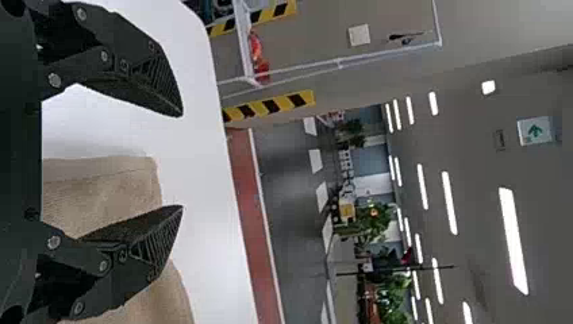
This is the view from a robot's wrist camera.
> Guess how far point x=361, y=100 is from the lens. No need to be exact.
around 229 centimetres
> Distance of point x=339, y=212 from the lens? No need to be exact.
around 876 centimetres
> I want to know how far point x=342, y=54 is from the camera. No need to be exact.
around 192 centimetres
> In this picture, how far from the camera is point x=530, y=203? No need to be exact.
around 305 centimetres
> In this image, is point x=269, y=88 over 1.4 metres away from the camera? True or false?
true
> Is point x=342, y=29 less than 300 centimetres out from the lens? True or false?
true
